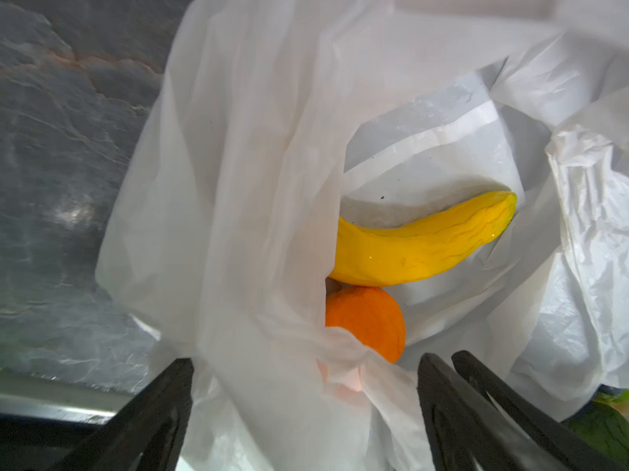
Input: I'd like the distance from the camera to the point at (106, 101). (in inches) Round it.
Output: Maybe 4 in.
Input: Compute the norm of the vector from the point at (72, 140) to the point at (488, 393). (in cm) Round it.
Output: Around 16 cm, point to point.
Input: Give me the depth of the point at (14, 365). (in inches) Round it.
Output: Somewhere near 4 in.
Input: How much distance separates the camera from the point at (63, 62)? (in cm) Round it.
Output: I'd estimate 9 cm.
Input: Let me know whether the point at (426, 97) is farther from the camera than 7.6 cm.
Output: Yes
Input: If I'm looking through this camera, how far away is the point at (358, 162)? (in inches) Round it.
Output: It's about 6 in away.
